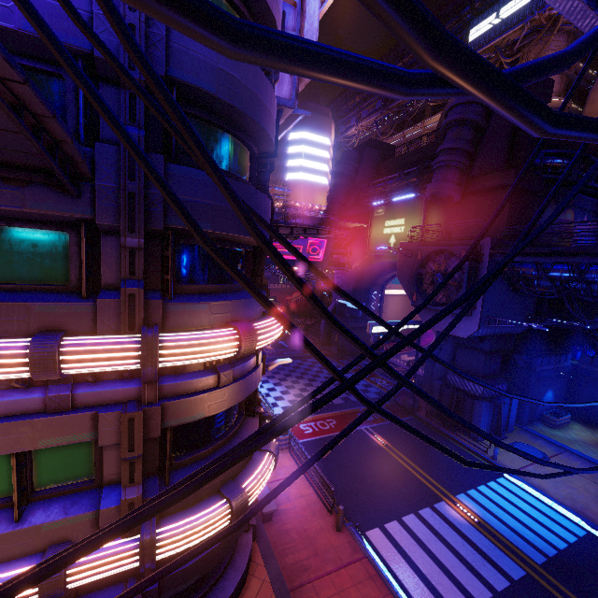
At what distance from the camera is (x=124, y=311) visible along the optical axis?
6125 millimetres

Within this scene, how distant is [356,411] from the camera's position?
2366 centimetres

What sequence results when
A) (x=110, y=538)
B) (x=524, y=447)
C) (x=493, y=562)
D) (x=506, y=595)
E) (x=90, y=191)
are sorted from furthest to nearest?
(x=524, y=447), (x=493, y=562), (x=506, y=595), (x=90, y=191), (x=110, y=538)

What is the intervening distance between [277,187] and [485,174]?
154ft

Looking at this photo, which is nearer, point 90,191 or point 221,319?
point 90,191

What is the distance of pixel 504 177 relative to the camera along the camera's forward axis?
69.9 feet

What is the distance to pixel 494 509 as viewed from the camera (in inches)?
578

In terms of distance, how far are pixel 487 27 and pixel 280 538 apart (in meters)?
55.3

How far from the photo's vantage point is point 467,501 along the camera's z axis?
1511 centimetres

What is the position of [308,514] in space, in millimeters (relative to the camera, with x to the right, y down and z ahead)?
(441, 9674, 13430)

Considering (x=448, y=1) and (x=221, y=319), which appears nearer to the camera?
(x=221, y=319)

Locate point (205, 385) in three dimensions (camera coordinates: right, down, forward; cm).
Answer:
(-245, 226, 780)

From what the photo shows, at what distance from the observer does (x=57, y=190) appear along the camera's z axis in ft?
18.5

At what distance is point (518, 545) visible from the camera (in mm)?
12828

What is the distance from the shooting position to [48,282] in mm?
6332

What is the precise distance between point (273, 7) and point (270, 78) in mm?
2254

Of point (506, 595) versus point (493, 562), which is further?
point (493, 562)

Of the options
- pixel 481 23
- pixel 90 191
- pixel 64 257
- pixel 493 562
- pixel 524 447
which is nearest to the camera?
pixel 90 191

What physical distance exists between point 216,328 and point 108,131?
4.76 m

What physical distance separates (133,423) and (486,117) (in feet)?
95.4

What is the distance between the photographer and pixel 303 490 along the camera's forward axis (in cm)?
1484

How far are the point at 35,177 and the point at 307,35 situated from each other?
33.8ft

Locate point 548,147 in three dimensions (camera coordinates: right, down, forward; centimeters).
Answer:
(2052, -1251, 2464)
